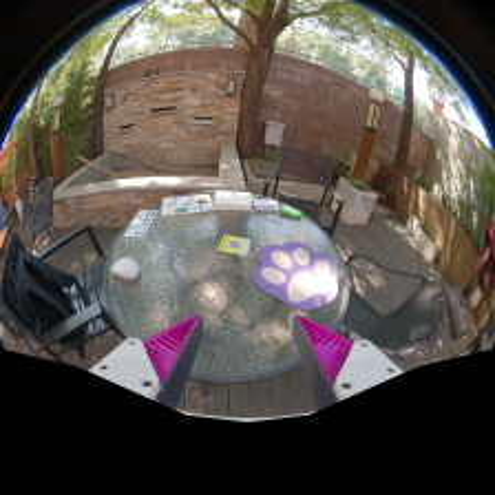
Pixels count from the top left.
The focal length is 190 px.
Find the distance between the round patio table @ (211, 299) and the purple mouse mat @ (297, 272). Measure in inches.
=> Roughly 10.1 in.
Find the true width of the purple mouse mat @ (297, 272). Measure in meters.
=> 0.258 m, roughly.
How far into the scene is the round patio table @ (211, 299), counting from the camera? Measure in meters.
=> I'd estimate 0.449 m.
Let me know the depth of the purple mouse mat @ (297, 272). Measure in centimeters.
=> I'd say 54.8 cm.
